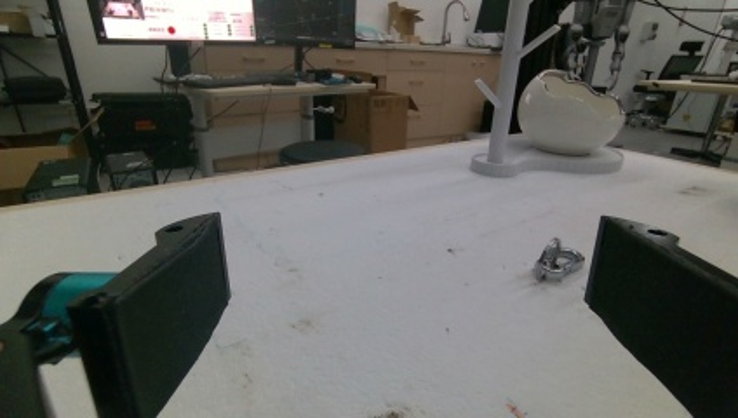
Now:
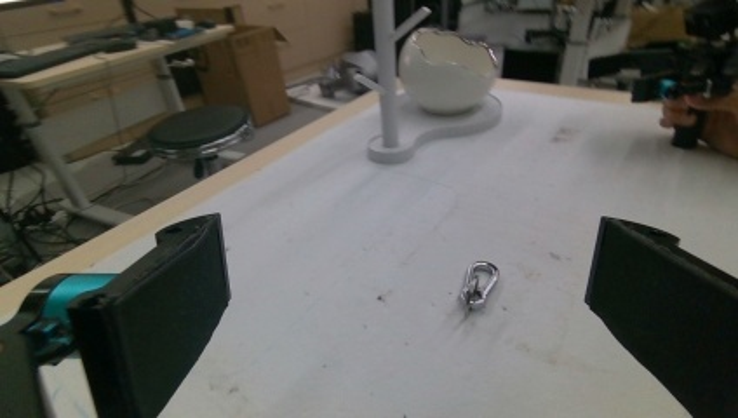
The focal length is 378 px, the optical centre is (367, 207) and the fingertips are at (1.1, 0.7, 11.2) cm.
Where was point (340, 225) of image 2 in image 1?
[427, 201]
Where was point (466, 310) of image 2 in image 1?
[538, 277]
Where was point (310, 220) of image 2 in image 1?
[400, 193]
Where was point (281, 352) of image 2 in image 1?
[343, 259]
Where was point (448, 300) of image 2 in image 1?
[521, 267]
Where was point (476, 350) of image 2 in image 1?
[541, 307]
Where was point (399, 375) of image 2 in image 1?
[451, 300]
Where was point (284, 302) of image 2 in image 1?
[358, 232]
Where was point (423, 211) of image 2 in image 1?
[514, 209]
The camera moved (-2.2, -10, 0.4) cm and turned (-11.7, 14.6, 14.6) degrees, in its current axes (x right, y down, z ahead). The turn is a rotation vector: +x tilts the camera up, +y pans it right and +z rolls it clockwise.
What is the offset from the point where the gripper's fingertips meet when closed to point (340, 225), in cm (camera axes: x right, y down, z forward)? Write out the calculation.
Match in image 1: (427, 201)
Lens distortion: small
With the camera's turn undone = (427, 201) rotated by (11.7, -14.6, -14.6) degrees = (318, 120)
Shift in y = 120 - 225 = -105 px
Pixels from centre = 120 - 207 = -87 px
Depth = (focal length × move down - pixels from centre × move ahead) / shift = (378 × (-10) - (-87) × 0.4) / (-105) = (-3780 - (-34.8)) / (-105) = -3745.2 / (-105) = 35.7 cm
Right of the camera = (x - centre x) × depth / focal length = (340 - 367) × 35.7 / 378 = -2.6 cm
Down from the camera = (y - centre y) × depth / focal length = (225 - 207) × 35.7 / 378 = 1.7 cm
From the fingertips = (right, down, depth) - fingertips = (-2.6, 1.7, 35.7) - (1.1, 0.7, 11.2) = (-3.7, 1.0, 24.5) cm
Is that point where the fingertips would close? no
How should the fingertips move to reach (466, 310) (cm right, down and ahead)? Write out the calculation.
Match in image 1: (538, 277)
Lens distortion: small
With the camera's turn undone = (538, 277) rotated by (11.7, -14.6, -14.6) degrees = (433, 167)
Shift in y = 167 - 310 = -143 px
Pixels from centre = 167 - 207 = -40 px
Depth = (focal length × move down - pixels from centre × move ahead) / shift = (378 × (-10) - (-40) × 0.4) / (-143) = (-3780 - (-16)) / (-143) = -3764 / (-143) = 26.3 cm
Right of the camera = (x - centre x) × depth / focal length = (466 - 367) × 26.3 / 378 = 6.9 cm
Down from the camera = (y - centre y) × depth / focal length = (310 - 207) × 26.3 / 378 = 7.2 cm
From the fingertips = (right, down, depth) - fingertips = (6.9, 7.2, 26.3) - (1.1, 0.7, 11.2) = (5.8, 6.5, 15.1) cm
Is that point where the fingertips would close? no
